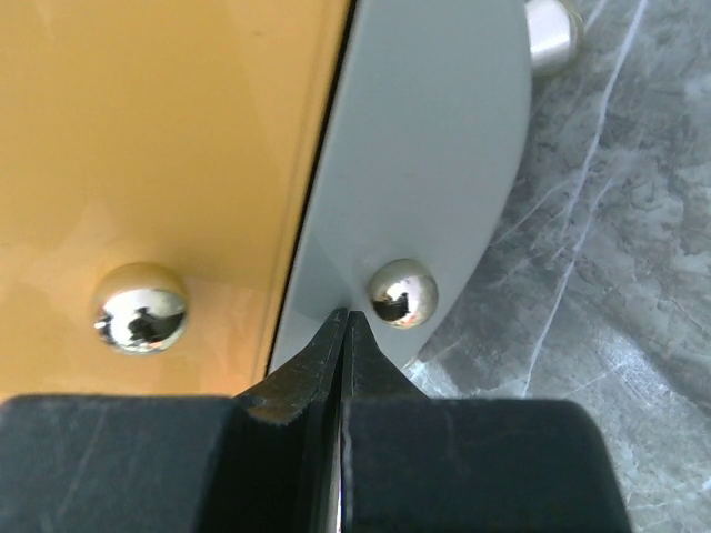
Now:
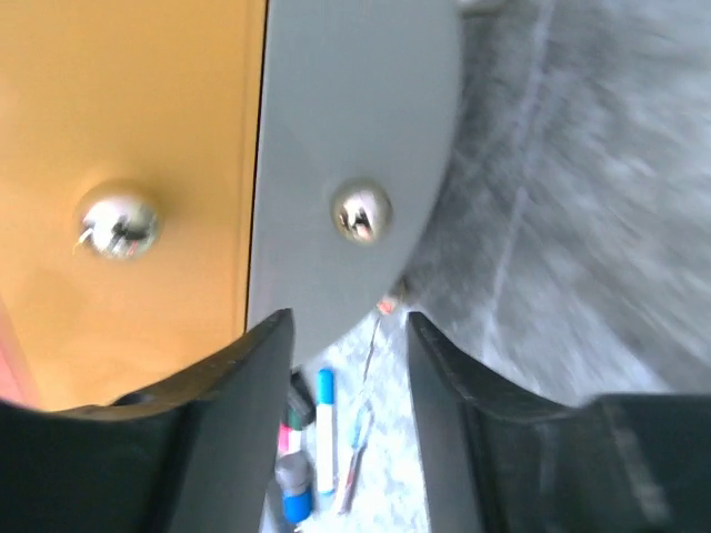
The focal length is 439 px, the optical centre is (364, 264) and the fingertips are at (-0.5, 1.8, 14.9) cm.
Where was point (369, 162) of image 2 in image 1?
[413, 238]
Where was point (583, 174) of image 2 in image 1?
[645, 261]
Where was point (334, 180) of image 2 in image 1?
[376, 259]
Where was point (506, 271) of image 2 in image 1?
[544, 344]
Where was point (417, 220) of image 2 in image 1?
[453, 290]
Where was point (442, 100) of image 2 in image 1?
[500, 173]
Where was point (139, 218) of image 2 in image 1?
[163, 311]
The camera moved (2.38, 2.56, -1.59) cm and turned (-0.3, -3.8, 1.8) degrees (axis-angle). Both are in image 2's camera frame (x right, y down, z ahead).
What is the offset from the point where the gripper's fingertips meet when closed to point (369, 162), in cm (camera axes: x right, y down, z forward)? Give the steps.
In image 1: (413, 238)
Lens distortion: small
Corrected for the turn = (413, 238) rotated by (0.3, 3.8, -1.8) degrees = (442, 233)
Parallax in x = 442 − 369 = 73 px
Pixels from centre = 442 − 364 = 78 px
Depth = (focal length × move right − pixels from centre × move ahead) / parallax = (439 × 2.38 − 78 × (-1.59)) / 73 = (1044.82 − (-124.02)) / 73 = 1168.84 / 73 = 16.0 cm
Right of the camera = (x − centre x) × depth / focal length = (369 − 364) × 16.0 / 439 = 0.2 cm
Down from the camera = (y − centre y) × depth / focal length = (162 − 264) × 16.0 / 439 = -3.7 cm
Offset = (right, down, depth) − fingertips = (0.2, -3.7, 16.0) − (-0.5, 1.8, 14.9) = (0.7, -5.5, 1.1) cm
If I closed now, would that point be between the fingertips? no
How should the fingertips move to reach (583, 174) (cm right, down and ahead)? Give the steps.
In image 1: (645, 261)
Lens distortion: small
Corrected for the turn = (645, 261) rotated by (0.3, 3.8, -1.8) degrees = (688, 249)
Parallax in x = 688 − 583 = 105 px
Pixels from centre = 688 − 364 = 324 px
Depth = (focal length × move right − pixels from centre × move ahead) / parallax = (439 × 2.38 − 324 × (-1.59)) / 105 = (1044.82 − (-515.16)) / 105 = 1559.98 / 105 = 14.9 cm
Right of the camera = (x − centre x) × depth / focal length = (583 − 364) × 14.9 / 439 = 7.4 cm
Down from the camera = (y − centre y) × depth / focal length = (174 − 264) × 14.9 / 439 = -3.1 cm
Offset = (right, down, depth) − fingertips = (7.4, -3.1, 14.9) − (-0.5, 1.8, 14.9) = (7.9, -4.9, 0.0) cm
If I closed now, would that point be between the fingertips? no
